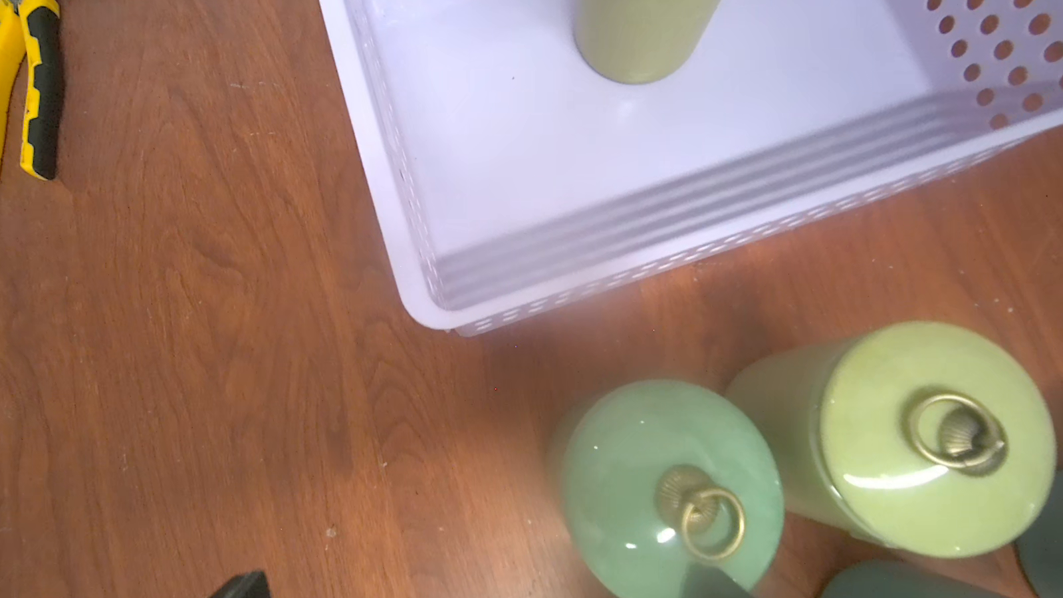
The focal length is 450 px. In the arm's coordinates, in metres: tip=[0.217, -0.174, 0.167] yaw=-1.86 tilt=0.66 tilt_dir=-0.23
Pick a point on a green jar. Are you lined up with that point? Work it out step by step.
Green jar: at (666, 495)
Going straight down, the gripper lands at: (493, 485)
Error right in the image ≈ 0.061 m
Error up in the image ≈ 0.009 m (measured parallel to the ground, though from here the point appears below the landing spot)
Image right, in the arm's axes = (cos(yaw), sin(yaw)) = (cos(-1.86), sin(-1.86)) = (-0.285, -0.958)
Image up, in the arm's axes = (-sin(yaw), cos(yaw)) = (0.958, -0.285)
Move = error right · image right + error up · image up = 0.061 · (-0.285, -0.958) + 0.009 · (0.958, -0.285) = (-0.009, -0.061) m
New position = tip + move = (0.217, -0.174) + (-0.009, -0.061) = (0.208, -0.235) m
Length of the move = √((-0.009)² + (-0.061)²) = 0.062 m
Lined up (within 0.02 m)? 0.062 ≥ 0.02, so no
